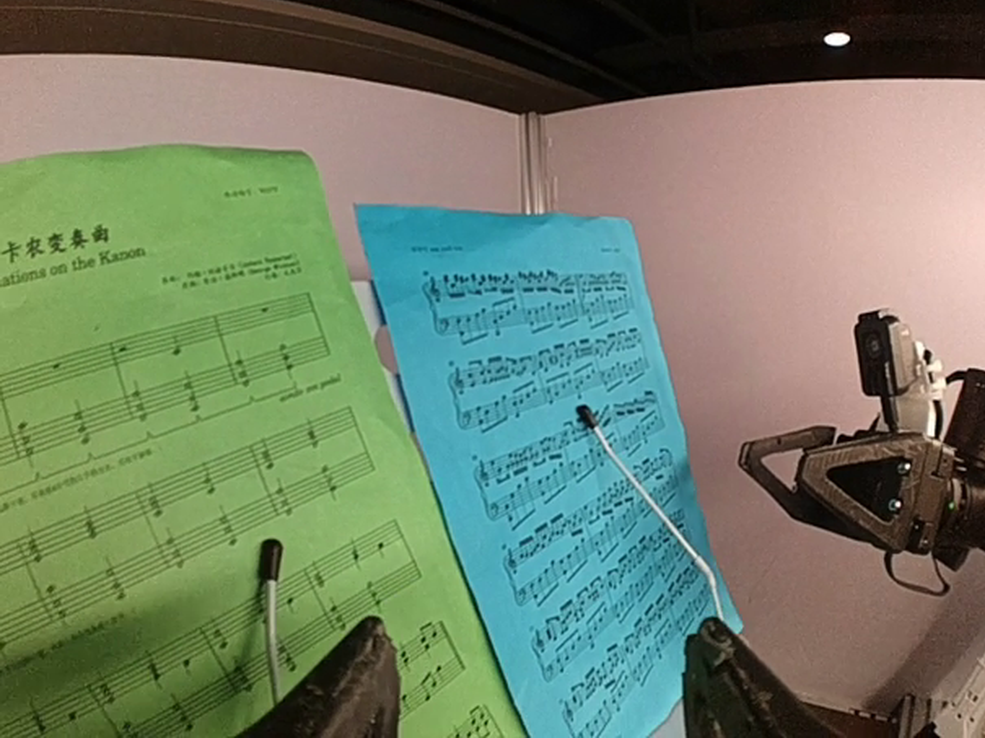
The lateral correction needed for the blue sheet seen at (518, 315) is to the left.
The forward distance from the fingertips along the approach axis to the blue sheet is 185 mm.
